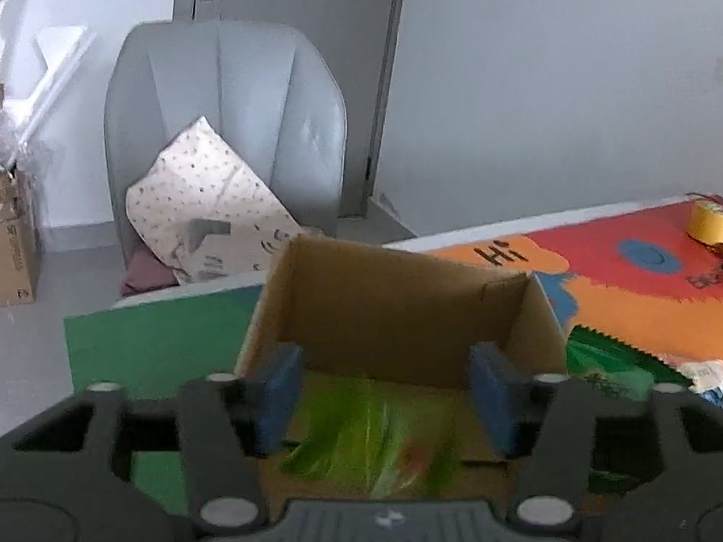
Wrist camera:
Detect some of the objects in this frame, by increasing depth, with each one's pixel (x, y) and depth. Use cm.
- open cardboard box: [408, 323]; 33.6 cm
- white patterned pillow: [199, 209]; 90.6 cm
- gray chair: [270, 95]; 103.0 cm

